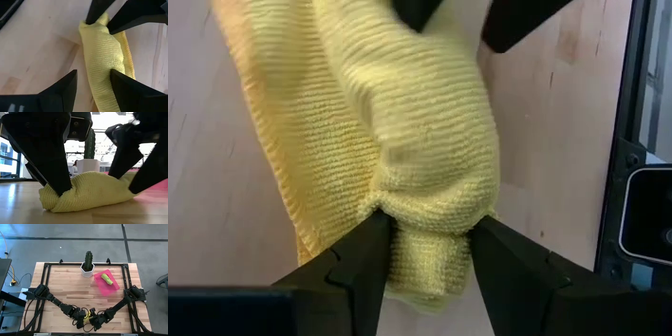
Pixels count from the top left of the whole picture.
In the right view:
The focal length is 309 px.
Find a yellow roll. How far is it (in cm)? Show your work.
Location: (427, 249)
Edges: (274, 172), (488, 100)
Size in the image = √((488 − 274)² + (172 − 100)²) = 226 px
Physical size ≈ 7.3 cm
Depth = focal length × physical size ÷ size in the image = 309 × 7.3 ÷ 226 = 10.0 cm
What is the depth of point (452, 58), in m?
0.096
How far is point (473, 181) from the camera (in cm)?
9.3
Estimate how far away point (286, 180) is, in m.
0.101
